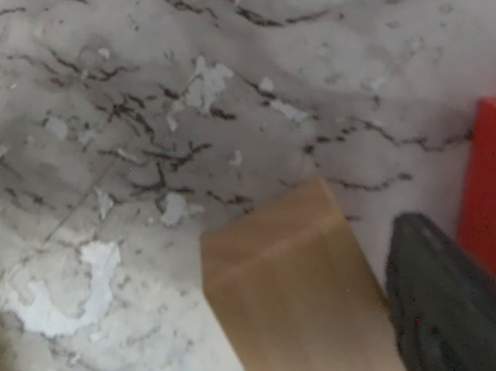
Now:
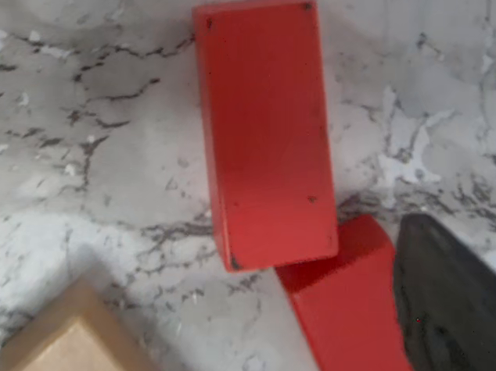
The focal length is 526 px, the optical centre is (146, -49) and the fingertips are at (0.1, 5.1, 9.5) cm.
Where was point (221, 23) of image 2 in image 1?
out of view
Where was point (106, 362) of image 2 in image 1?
out of view
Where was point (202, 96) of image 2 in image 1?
[465, 212]
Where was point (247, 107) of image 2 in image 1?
out of view
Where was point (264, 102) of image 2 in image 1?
out of view
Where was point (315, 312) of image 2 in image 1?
out of view
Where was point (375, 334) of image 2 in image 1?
out of view
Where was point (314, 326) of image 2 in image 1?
out of view
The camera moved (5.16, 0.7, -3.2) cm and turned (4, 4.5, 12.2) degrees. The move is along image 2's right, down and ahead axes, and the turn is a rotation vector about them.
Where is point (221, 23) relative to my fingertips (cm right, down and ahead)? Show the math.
In image 1: out of view, so can't triangulate
Depth ≈ 12.8 cm
Right of the camera ≈ 1.8 cm
Down from the camera ≈ 1.6 cm
From the fingertips = (right, down, depth) - fingertips = (1.8, 1.6, 12.8) - (0.1, 5.1, 9.5) = (1.7, -3.5, 3.3) cm
Would the fingertips close on that exact spot? no
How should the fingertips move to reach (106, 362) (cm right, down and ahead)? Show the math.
In image 1: out of view, so can't triangulate
Depth ≈ 12.6 cm
Right of the camera ≈ -1.0 cm
Down from the camera ≈ 9.2 cm
From the fingertips = (right, down, depth) - fingertips = (-1.0, 9.2, 12.6) - (0.1, 5.1, 9.5) = (-1.1, 4.1, 3.1) cm
Would the fingertips close on that exact spot? no
